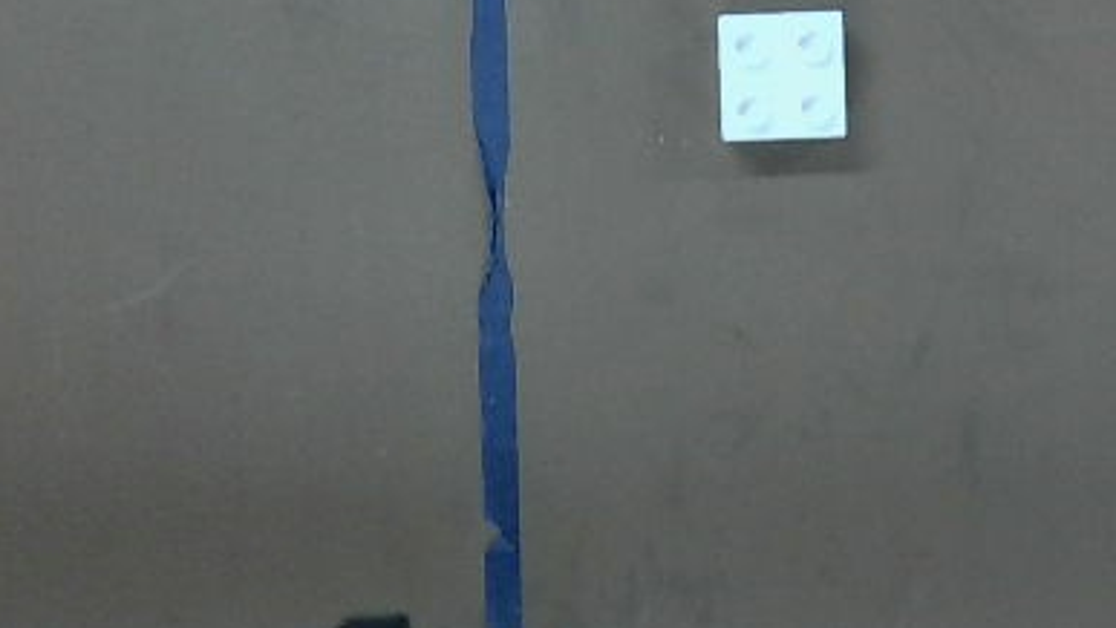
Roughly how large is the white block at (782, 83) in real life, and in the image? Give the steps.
Physical span ≈ 3.2 cm
Edge pixels: (782, 12), (782, 139)
Apparent span = 139 - 12 = 127 px
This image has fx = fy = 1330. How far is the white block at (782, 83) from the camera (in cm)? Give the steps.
Depth = focal length · physical span / apparent span = 1330 · 3.2 / 127 = 33.5 cm
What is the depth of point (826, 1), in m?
0.357
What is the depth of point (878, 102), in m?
0.358
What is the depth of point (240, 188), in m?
0.366
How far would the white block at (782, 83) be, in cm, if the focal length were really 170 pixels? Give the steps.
Depth = focal length · physical span / apparent span = 170 · 3.2 / 127 = 4.3 cm
